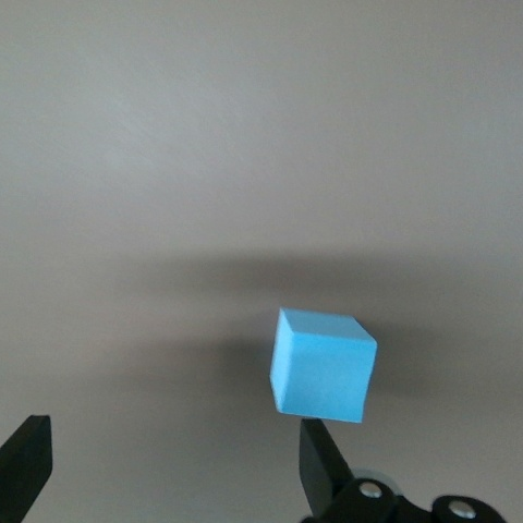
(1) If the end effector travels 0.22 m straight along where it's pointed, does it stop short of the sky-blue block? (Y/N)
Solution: N
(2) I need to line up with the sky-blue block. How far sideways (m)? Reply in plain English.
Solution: The left/right gap between the gripper fingers and the sky-blue block measures 0.08 m to the right.
